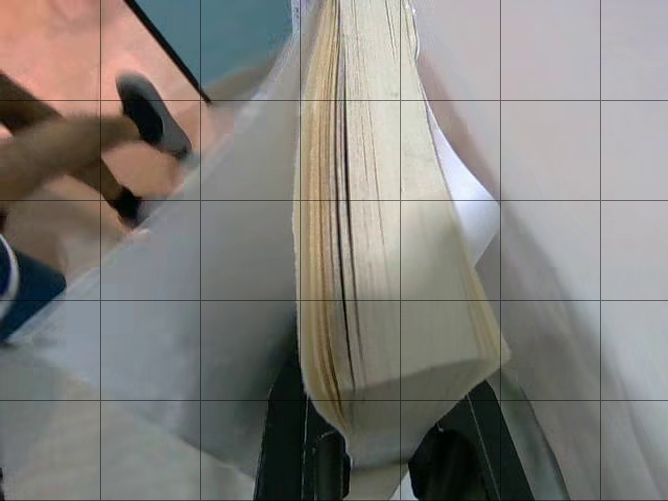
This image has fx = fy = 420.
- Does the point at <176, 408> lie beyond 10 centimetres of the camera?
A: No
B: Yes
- A
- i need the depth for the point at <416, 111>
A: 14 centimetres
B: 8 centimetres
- B
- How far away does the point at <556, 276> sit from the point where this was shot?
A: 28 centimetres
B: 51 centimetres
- A
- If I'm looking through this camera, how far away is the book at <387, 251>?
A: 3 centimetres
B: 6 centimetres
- B
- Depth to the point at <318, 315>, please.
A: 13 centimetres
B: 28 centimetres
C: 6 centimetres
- C
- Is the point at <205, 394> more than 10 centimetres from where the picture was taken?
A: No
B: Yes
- A
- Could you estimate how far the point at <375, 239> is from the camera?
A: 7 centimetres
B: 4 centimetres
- A
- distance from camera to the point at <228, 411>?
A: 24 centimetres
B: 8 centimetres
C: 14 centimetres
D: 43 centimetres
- B
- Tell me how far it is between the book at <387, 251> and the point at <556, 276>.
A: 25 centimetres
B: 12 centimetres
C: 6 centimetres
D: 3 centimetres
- A
